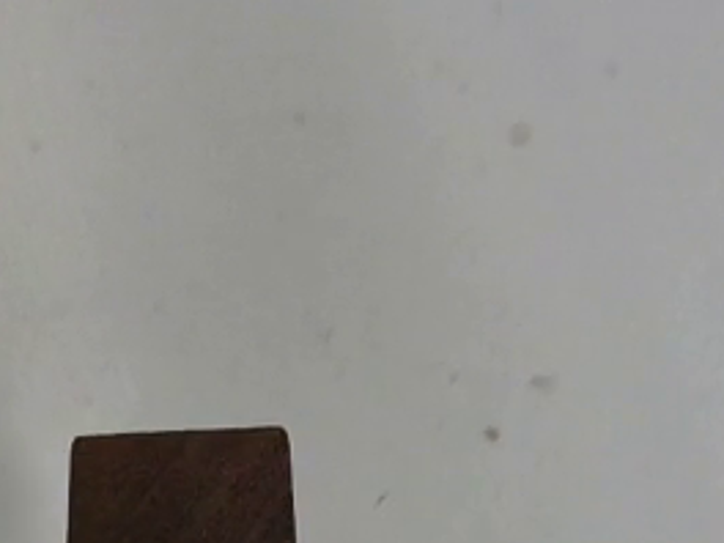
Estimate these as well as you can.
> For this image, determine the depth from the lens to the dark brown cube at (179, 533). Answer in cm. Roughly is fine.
approx. 13 cm
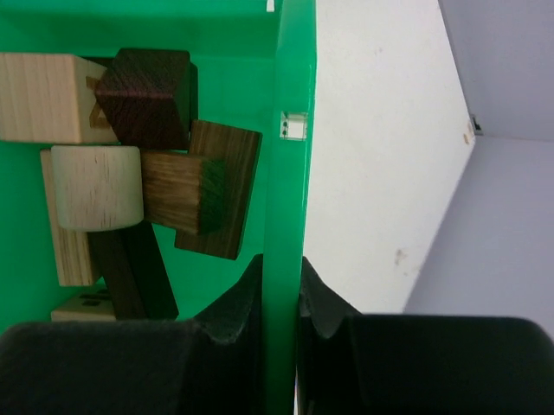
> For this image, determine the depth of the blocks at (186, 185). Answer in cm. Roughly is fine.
approx. 14 cm
